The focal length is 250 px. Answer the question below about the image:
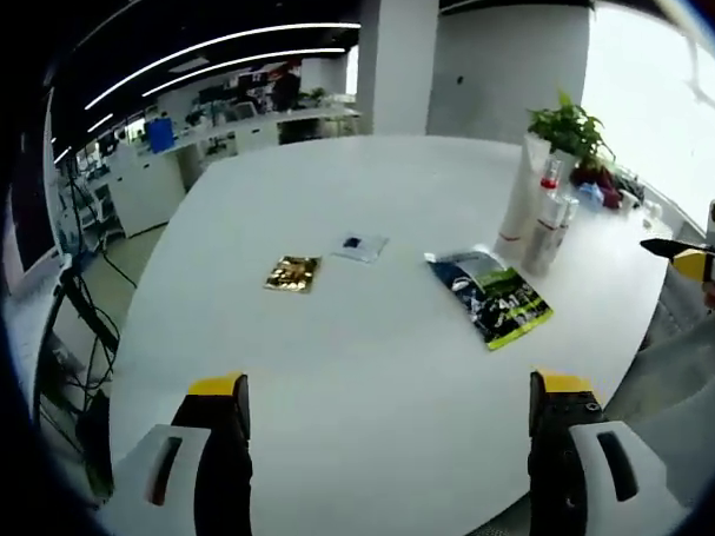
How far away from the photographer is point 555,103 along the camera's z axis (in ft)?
4.550

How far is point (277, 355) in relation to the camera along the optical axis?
227mm

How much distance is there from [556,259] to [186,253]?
0.641 m

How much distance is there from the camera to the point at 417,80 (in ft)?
7.012

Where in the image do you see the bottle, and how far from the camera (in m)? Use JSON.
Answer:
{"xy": [553, 220], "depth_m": 0.246}

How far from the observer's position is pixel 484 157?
0.820 m

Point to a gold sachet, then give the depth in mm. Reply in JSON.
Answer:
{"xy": [291, 272], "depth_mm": 319}

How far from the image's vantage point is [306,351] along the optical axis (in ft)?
0.757

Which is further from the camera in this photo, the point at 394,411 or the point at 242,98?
the point at 242,98

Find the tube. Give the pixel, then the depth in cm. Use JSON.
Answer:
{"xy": [517, 204], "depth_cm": 28.0}

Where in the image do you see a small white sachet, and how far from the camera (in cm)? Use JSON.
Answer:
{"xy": [359, 246], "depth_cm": 35.9}

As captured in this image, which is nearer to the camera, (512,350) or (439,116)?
(512,350)

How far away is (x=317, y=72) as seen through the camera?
4178 millimetres

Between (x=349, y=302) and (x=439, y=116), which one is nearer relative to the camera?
(x=349, y=302)

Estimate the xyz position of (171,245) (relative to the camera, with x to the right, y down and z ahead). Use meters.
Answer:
(-0.366, -0.044, 0.384)

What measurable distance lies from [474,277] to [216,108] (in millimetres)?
5154

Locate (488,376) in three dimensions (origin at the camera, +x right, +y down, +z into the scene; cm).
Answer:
(12.2, 10.4, 19.7)

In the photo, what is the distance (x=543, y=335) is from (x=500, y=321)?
0.062 m

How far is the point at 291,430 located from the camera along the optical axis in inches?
6.67

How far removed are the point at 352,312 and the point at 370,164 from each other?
52.3 centimetres

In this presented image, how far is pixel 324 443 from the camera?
162 millimetres
